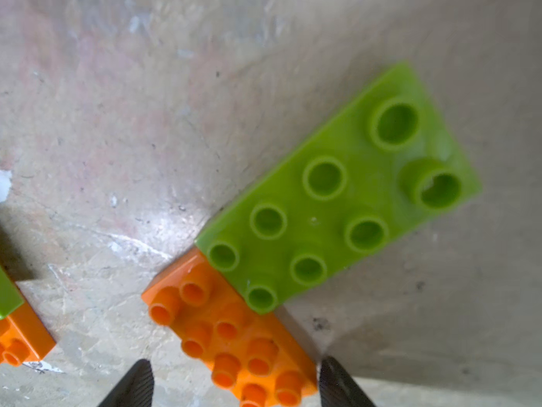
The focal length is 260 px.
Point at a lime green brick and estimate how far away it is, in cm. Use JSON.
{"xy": [380, 171], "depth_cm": 5.7}
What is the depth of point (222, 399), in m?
0.12
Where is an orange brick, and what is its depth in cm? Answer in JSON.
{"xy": [252, 354], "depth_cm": 8.5}
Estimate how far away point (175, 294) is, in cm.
8.9
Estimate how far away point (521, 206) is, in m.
0.06
